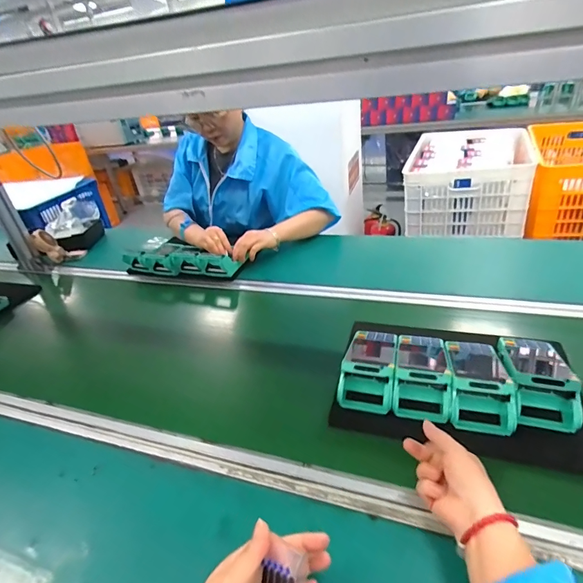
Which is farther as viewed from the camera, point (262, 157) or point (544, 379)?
point (262, 157)

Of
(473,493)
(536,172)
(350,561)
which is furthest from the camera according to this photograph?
(536,172)

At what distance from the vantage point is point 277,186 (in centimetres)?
110.8

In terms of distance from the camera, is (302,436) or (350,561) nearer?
(350,561)

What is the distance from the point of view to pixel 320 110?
1.533 meters

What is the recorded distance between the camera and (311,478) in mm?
469

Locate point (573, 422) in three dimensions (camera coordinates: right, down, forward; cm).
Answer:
(35.5, 16.5, 46.3)

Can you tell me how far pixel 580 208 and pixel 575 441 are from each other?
1365 millimetres

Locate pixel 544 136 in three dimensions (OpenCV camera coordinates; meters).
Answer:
(1.378, -0.846, 1.996)

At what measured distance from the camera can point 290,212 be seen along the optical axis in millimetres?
1102

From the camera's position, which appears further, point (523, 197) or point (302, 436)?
point (523, 197)

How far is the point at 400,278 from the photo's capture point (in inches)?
55.12

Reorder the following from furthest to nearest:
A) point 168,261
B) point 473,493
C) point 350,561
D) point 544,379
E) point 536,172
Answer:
point 536,172
point 168,261
point 544,379
point 350,561
point 473,493

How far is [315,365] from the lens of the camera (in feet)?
2.379

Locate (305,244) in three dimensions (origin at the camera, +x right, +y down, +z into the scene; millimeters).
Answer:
(42, -141, 1108)

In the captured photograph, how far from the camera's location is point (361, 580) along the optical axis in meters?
0.374

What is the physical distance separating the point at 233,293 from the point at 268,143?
512mm

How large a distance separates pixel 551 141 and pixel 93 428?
2.446 metres

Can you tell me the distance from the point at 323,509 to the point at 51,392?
0.892 m

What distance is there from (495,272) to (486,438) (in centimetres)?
114.1

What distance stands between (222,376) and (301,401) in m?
0.502

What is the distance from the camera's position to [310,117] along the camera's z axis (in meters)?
1.529

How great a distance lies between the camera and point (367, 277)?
1324mm
